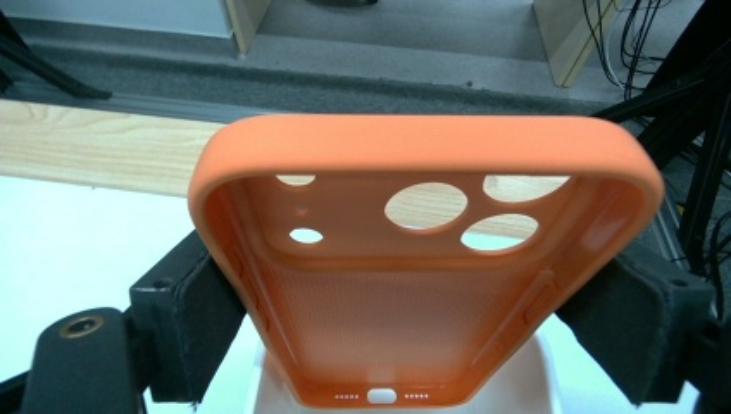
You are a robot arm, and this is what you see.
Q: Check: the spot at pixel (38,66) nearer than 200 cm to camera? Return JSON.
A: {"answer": true}
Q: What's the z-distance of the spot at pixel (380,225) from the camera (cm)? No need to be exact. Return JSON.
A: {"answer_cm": 7}
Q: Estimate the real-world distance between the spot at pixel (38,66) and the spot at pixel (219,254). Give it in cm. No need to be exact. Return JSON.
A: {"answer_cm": 152}
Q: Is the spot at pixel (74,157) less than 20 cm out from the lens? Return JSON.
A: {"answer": false}
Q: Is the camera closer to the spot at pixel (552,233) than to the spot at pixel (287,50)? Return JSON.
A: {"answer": true}
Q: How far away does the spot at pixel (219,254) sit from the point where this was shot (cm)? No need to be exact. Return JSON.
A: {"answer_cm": 7}
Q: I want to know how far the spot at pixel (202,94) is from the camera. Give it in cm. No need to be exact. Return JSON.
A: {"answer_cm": 130}
